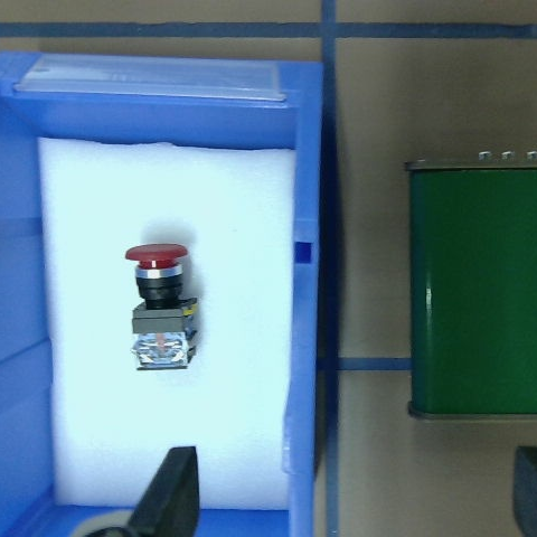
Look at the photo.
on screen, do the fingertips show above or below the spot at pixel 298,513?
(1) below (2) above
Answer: (2)
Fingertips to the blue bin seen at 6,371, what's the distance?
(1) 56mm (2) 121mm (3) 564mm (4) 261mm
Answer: (4)
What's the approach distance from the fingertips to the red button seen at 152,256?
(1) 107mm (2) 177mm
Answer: (2)
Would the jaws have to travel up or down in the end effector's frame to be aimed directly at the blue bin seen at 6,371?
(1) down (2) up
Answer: (1)
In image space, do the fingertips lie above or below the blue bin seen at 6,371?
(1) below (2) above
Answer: (1)
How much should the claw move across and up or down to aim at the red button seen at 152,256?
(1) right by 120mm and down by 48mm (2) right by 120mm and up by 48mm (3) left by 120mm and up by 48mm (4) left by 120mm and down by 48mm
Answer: (3)
